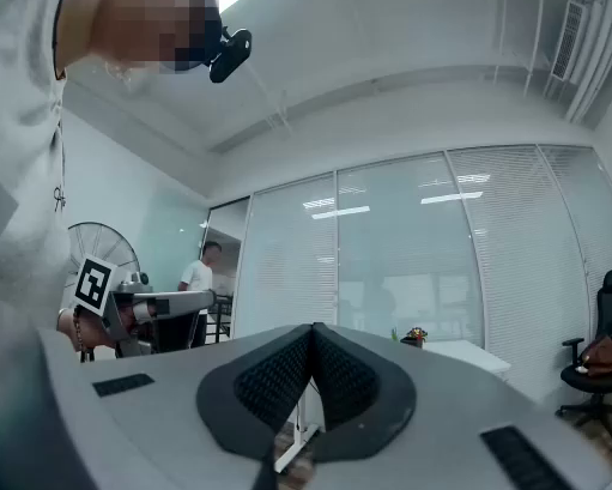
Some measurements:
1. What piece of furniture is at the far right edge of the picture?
A black office chair
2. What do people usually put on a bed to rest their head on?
A pillow
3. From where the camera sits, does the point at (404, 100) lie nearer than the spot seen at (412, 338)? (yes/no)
no
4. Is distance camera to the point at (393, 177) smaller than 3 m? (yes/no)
yes
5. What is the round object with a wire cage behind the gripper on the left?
It is a large electric fan.
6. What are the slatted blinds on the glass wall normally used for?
Blocking light and giving privacy
